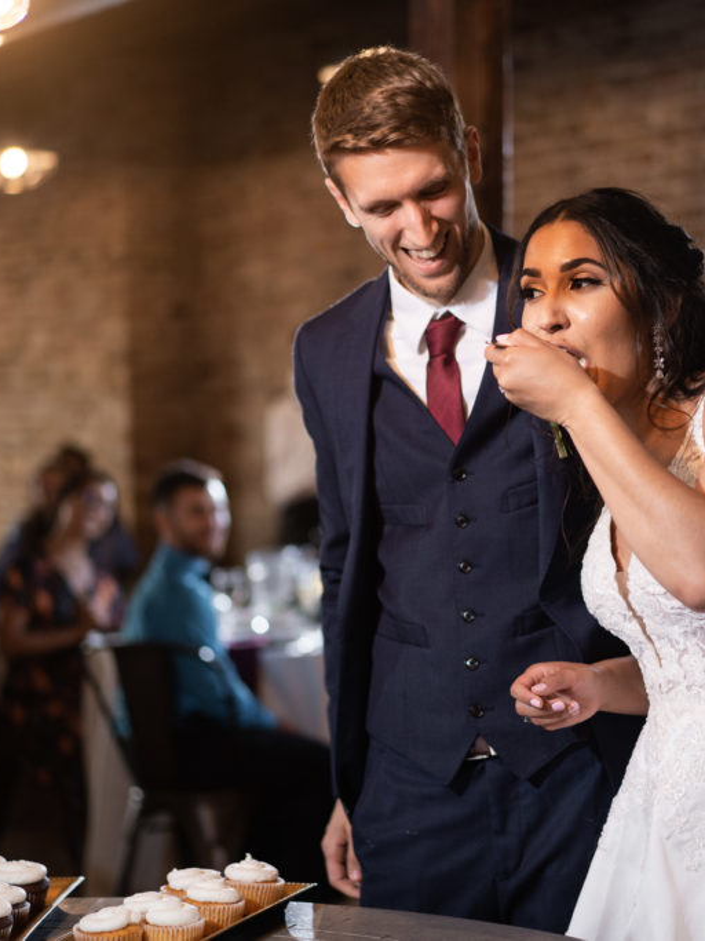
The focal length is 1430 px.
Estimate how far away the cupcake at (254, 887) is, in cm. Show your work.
Endpoints: (241, 860), (271, 904)
Actual span ≈ 6.1 cm
Span in pixels = sqrt((271 - 241)^2 + (904 - 860)^2) = 53 px
Depth = focal length * actual span / span in pixels = 1430 * 6.1 / 53 = 164.6 cm
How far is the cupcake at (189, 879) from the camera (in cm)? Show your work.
Endpoints: (163, 892), (213, 869)
Actual span ≈ 6.2 cm
Span in pixels = sqrt((213 - 163)^2 + (892 - 869)^2) = 55 px
Depth = focal length * actual span / span in pixels = 1430 * 6.2 / 55 = 161.2 cm
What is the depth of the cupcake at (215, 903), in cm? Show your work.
Endpoints: (199, 880), (229, 927)
Actual span ≈ 6.0 cm
Span in pixels = sqrt((229 - 199)^2 + (927 - 880)^2) = 56 px
Depth = focal length * actual span / span in pixels = 1430 * 6.0 / 56 = 153.2 cm
